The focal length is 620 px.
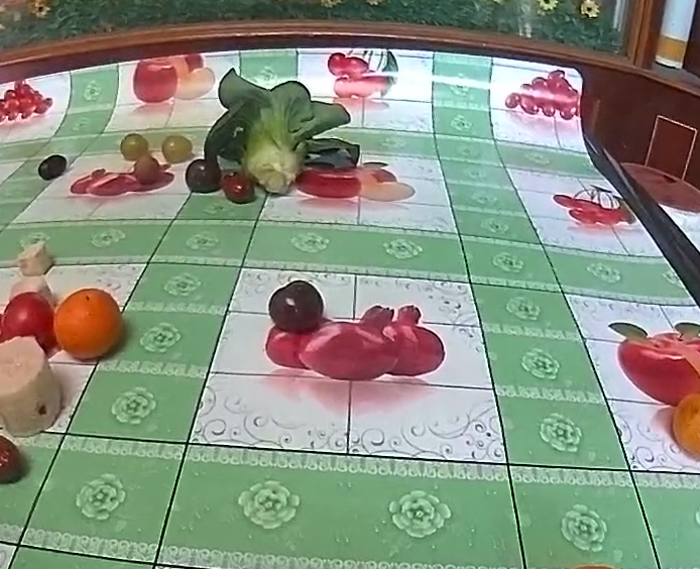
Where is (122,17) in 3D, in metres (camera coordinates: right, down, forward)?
(-0.495, -0.627, 1.250)

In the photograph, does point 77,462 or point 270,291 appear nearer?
point 77,462

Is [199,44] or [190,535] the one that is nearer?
[190,535]

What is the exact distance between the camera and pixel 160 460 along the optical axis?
0.24 metres

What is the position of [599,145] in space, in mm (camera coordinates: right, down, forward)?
(250, -151, 588)

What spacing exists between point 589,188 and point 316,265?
27.9cm

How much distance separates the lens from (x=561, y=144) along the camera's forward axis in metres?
0.59

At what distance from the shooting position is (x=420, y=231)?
0.41m

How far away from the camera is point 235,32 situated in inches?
47.77

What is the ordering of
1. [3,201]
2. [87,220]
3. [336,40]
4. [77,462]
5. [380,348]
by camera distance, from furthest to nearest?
1. [336,40]
2. [3,201]
3. [87,220]
4. [380,348]
5. [77,462]

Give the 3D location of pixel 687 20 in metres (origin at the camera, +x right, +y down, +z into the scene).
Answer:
(0.844, -0.728, 1.330)

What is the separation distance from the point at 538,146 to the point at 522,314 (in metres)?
0.30

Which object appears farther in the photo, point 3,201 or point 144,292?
point 3,201

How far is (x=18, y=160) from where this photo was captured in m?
0.54

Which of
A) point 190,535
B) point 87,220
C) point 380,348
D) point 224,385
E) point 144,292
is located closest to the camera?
point 190,535

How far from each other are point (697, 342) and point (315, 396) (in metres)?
0.23

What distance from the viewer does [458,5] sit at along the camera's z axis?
1.28 metres

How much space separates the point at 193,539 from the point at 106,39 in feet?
4.21

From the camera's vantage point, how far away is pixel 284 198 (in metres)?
0.45

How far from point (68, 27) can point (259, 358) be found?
1287 mm

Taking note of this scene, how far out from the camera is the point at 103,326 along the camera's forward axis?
28.0 centimetres

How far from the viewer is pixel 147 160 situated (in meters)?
0.47

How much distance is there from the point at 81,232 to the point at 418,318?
0.790ft
